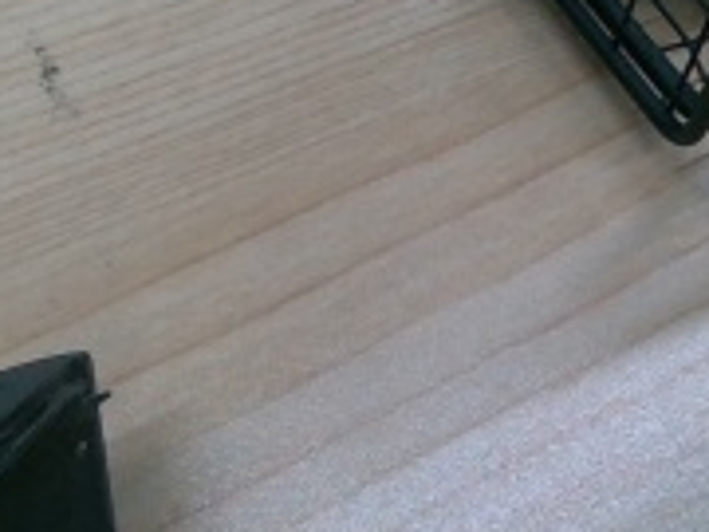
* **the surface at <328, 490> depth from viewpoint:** 9.9 cm
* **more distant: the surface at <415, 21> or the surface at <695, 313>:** the surface at <415, 21>
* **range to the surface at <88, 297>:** 11.4 cm
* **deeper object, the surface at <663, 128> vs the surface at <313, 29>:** the surface at <313, 29>
